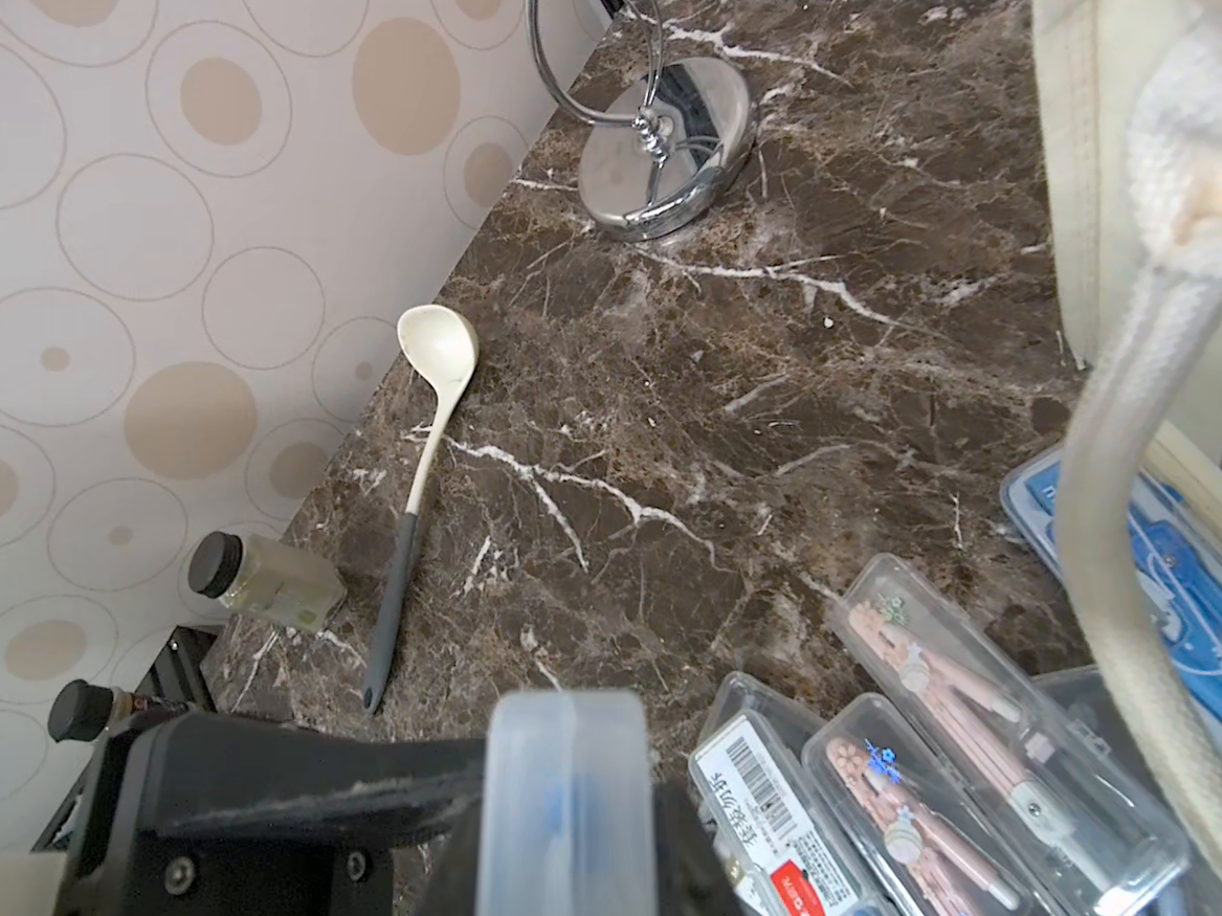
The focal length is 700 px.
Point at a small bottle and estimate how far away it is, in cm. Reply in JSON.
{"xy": [280, 583], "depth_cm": 51.1}
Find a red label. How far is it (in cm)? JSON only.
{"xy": [797, 893], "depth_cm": 27.8}
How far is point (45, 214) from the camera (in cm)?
49.9
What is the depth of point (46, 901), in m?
0.138
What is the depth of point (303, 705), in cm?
53.8
